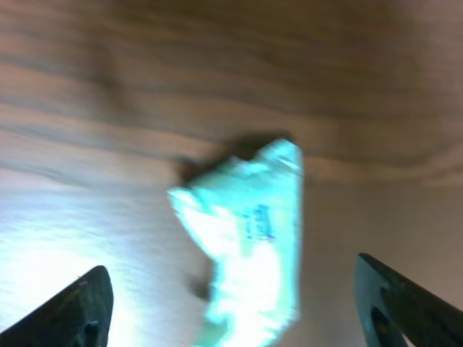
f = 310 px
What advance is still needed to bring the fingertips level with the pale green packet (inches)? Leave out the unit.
2.9
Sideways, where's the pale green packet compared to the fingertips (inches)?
right 0.3
